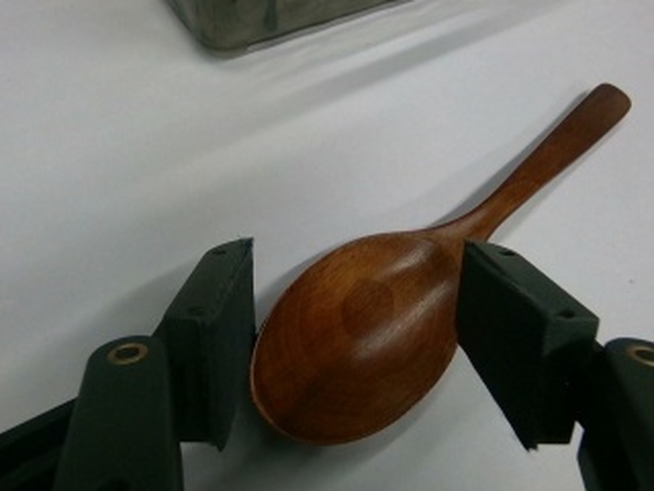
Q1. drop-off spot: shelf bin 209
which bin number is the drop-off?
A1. 209

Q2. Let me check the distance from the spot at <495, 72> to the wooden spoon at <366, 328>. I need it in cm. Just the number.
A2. 13.4

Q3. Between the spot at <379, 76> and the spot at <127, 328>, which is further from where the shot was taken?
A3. spot at <379, 76>

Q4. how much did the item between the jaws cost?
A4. can't tell from a photo

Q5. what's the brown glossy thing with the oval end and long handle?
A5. It's a wooden spoon.

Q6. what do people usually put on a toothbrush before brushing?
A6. toothpaste

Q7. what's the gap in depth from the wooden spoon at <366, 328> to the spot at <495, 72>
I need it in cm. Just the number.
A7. 8.4

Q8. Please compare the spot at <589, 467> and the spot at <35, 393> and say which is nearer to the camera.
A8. spot at <589, 467>

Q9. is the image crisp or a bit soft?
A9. a bit soft and grainy

